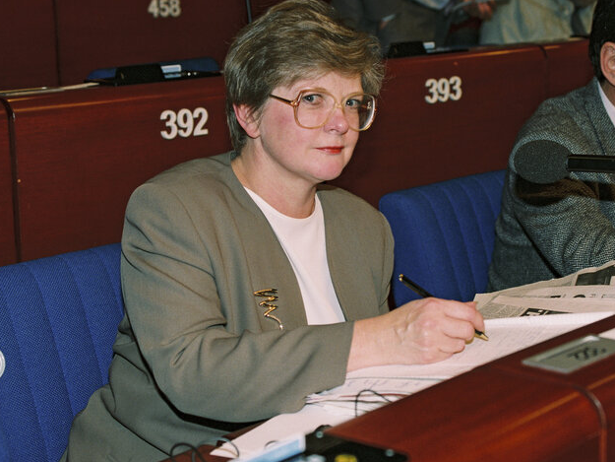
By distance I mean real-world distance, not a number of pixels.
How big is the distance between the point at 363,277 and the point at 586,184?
2.21 ft

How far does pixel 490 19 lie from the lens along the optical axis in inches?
212

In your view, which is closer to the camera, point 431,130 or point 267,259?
point 267,259

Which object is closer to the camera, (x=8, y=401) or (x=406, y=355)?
(x=406, y=355)

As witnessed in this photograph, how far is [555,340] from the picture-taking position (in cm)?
118

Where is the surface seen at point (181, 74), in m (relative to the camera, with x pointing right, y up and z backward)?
(-0.37, 0.46, -2.74)

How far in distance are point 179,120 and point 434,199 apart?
732 millimetres

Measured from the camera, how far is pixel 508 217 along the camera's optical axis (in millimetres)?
2417

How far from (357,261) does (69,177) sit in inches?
32.9

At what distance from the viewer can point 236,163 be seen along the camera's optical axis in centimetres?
189

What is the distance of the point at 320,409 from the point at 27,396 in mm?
658

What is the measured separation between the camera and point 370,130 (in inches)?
119

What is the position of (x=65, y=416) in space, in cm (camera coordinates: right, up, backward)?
(-47, -36, -181)

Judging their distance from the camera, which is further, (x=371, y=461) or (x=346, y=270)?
(x=346, y=270)

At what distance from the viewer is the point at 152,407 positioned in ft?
5.41

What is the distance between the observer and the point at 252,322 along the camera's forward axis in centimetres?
168

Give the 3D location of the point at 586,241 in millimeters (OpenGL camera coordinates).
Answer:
(640, -25, -2137)

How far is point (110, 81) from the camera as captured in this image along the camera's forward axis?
8.51 feet

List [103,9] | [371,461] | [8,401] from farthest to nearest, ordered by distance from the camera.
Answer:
[103,9] → [8,401] → [371,461]

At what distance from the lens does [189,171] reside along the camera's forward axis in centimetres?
178

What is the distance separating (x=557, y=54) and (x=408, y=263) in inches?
61.4

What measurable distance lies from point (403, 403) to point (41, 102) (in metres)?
1.57

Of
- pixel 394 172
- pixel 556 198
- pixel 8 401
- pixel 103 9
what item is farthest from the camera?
pixel 103 9
